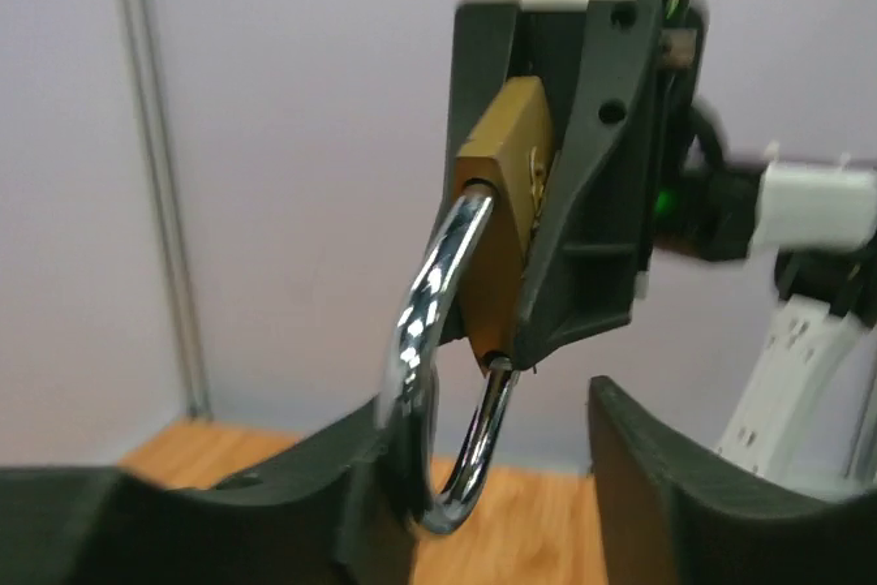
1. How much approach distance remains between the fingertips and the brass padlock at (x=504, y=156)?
Counting only the direction the gripper points, the brass padlock at (x=504, y=156) is ahead of the jaw tips by 0.8 in.
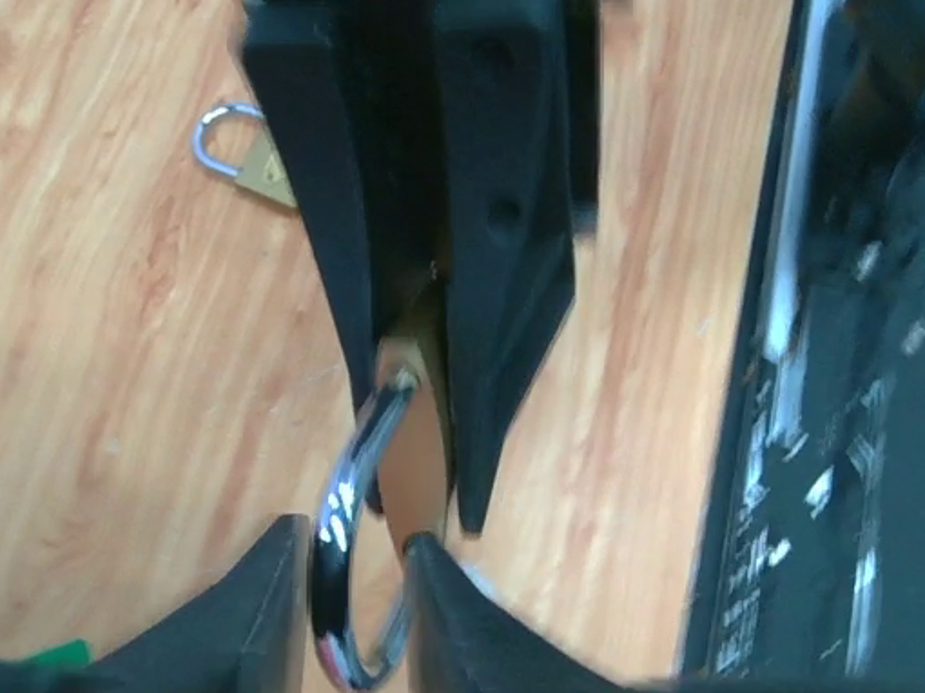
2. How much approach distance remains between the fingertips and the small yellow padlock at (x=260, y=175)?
Counting only the direction the gripper points, the small yellow padlock at (x=260, y=175) is ahead of the jaw tips by 15.3 in.
